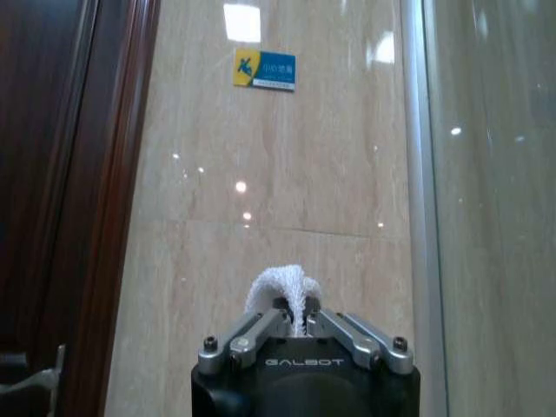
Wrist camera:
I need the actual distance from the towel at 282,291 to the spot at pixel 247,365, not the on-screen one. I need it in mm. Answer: about 77 millimetres
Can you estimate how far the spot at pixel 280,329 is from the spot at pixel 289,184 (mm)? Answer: about 353 millimetres
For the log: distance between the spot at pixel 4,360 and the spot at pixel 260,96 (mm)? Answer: about 586 millimetres
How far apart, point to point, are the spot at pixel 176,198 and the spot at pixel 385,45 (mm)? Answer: about 473 millimetres
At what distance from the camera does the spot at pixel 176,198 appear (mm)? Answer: about 485 millimetres
